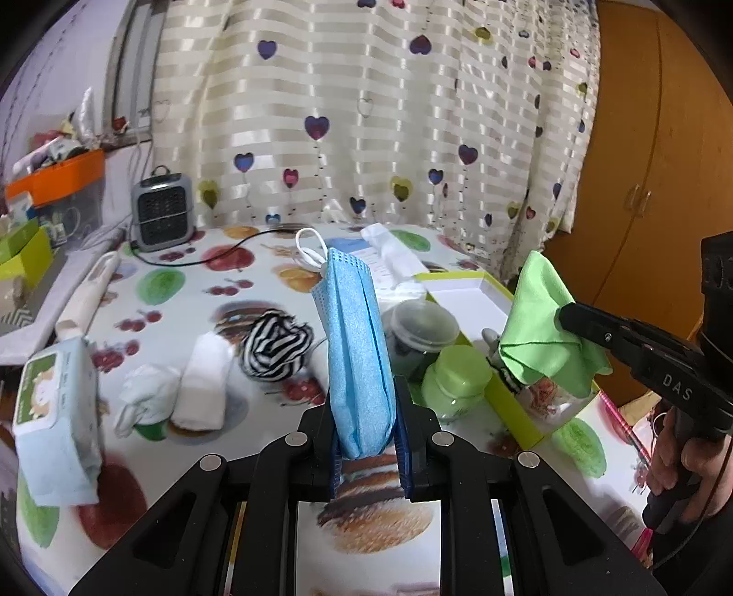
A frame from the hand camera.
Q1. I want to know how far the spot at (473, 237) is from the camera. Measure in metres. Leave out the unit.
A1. 0.918

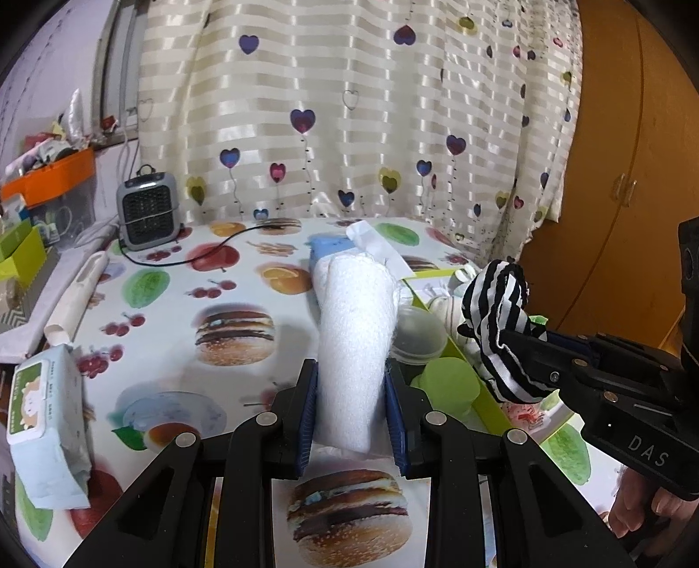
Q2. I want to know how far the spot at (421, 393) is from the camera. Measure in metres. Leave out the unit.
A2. 0.090

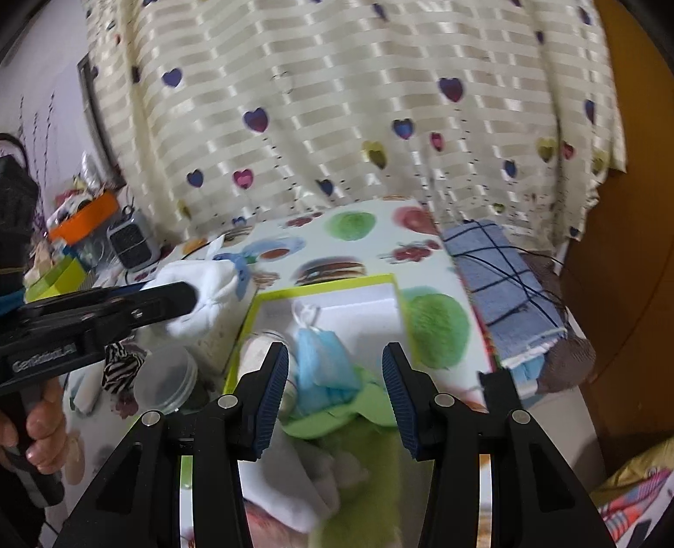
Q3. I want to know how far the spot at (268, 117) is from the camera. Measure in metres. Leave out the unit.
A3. 0.524

